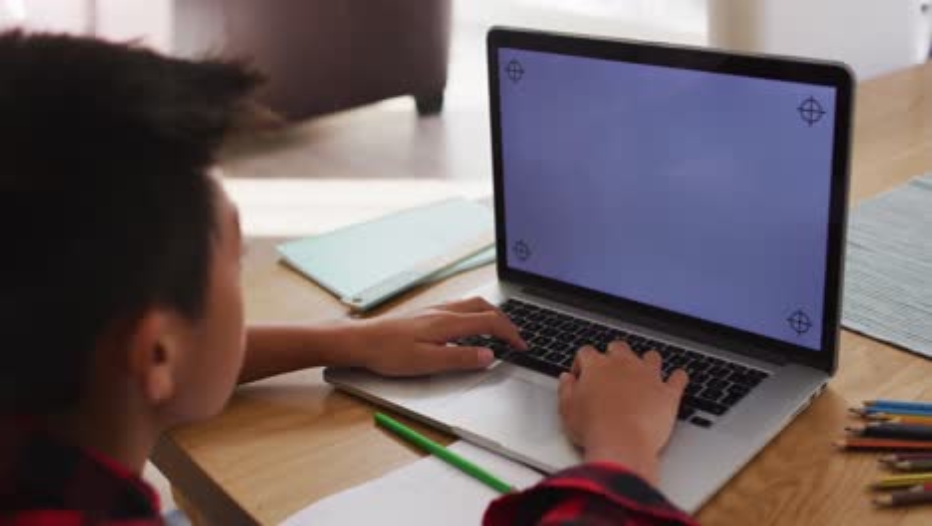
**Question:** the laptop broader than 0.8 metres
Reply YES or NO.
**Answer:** NO

